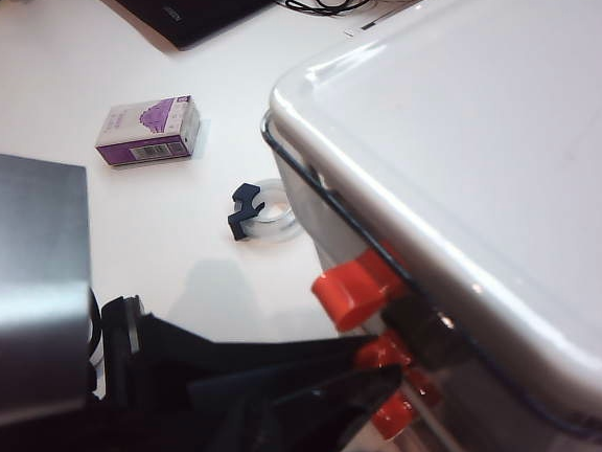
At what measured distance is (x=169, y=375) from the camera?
15.1cm

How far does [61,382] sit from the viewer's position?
0.085 metres

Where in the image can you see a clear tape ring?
[276, 223]

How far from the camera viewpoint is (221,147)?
15.83 inches

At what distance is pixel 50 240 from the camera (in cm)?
8.4

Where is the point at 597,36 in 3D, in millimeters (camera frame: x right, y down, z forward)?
(87, -56, 141)

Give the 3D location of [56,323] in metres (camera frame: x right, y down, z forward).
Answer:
(-0.041, 0.016, 0.080)

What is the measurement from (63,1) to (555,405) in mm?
824

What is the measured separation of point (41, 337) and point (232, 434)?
3.7 cm

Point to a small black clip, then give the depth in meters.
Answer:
[245, 209], 0.321 meters

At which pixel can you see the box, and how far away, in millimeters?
[148,131], 386 millimeters

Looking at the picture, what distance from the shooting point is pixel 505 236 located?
100mm

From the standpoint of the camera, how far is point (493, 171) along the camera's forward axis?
113 millimetres

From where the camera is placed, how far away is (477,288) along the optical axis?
9.5 cm

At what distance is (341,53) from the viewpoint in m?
0.158

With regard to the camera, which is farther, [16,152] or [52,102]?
[52,102]

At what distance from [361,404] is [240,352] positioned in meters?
0.044

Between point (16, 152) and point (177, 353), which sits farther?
point (16, 152)

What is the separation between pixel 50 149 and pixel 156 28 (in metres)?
0.199

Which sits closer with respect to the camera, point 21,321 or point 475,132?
point 21,321
